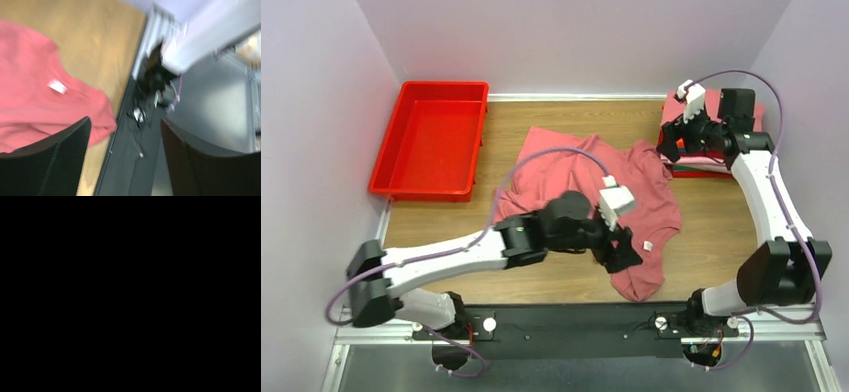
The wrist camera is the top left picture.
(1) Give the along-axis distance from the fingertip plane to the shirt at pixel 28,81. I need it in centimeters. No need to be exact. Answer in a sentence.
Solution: Measured along the approach axis, the fingertips are short of the shirt at pixel 28,81 by 17 cm.
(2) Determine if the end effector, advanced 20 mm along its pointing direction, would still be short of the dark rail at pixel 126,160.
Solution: Yes.
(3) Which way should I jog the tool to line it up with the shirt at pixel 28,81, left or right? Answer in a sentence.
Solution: Aligning the TCP with the shirt at pixel 28,81 requires a shift to the left.
